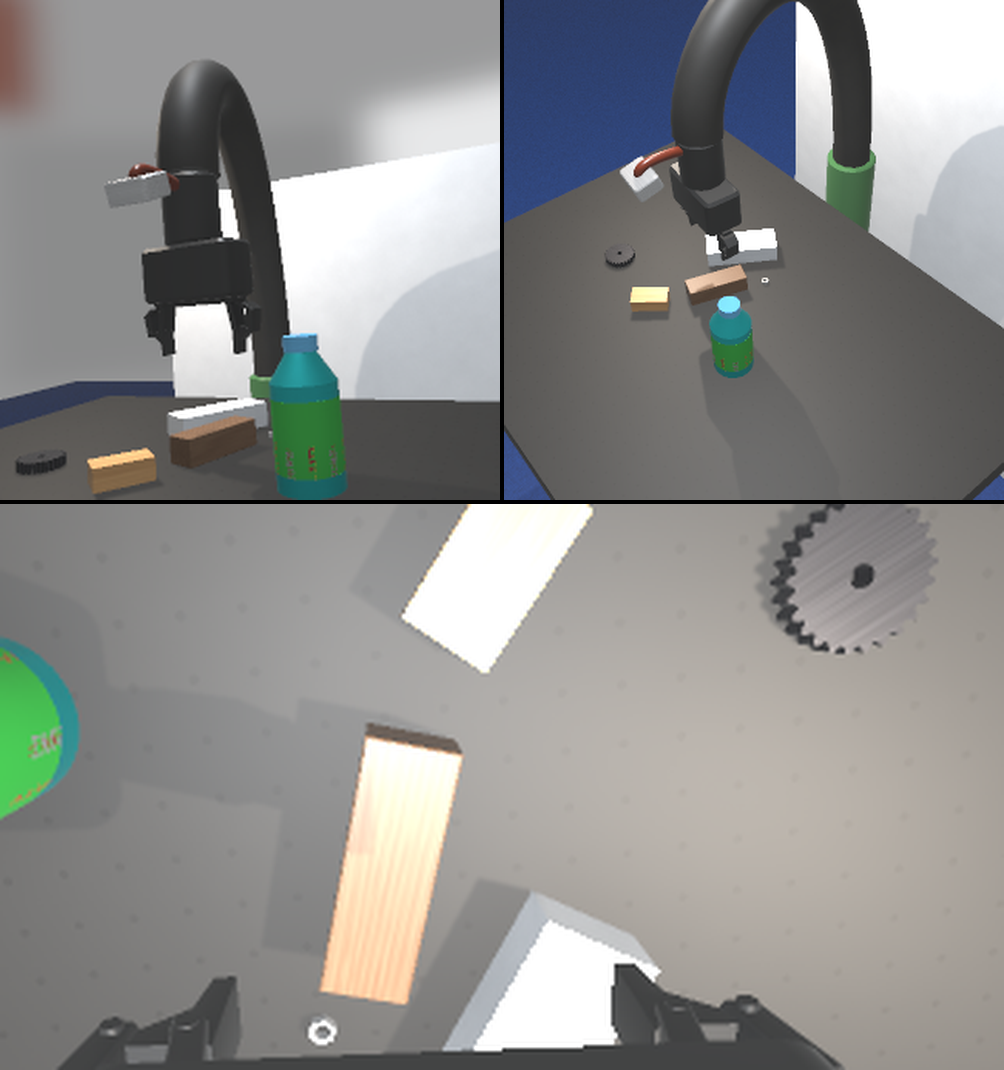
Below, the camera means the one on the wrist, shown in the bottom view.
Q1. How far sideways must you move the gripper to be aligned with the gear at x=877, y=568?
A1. Right: 15.2 cm

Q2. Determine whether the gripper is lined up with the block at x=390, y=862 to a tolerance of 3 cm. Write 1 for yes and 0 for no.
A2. 1

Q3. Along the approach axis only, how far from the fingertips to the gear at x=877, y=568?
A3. Approx. 9.0 cm

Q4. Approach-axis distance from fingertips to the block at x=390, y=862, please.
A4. Approx. 7.5 cm

